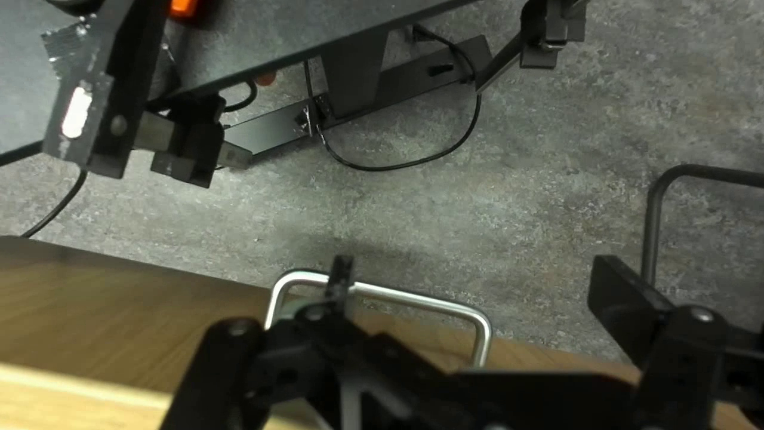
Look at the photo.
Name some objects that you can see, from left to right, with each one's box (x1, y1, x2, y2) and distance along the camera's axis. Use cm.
- silver metal handle: [264, 271, 492, 367], 21.2 cm
- black metal tube: [640, 164, 764, 286], 99.5 cm

